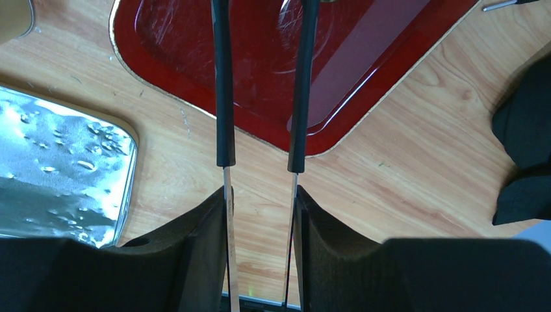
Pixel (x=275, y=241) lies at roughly 0.326 meters from the camera.
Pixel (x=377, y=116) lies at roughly 0.229 meters from the camera.
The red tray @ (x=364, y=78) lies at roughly 0.204 meters from the camera.
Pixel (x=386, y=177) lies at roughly 0.277 meters from the camera.
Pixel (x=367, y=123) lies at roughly 0.234 meters from the camera.
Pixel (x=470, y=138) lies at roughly 0.255 meters from the camera.
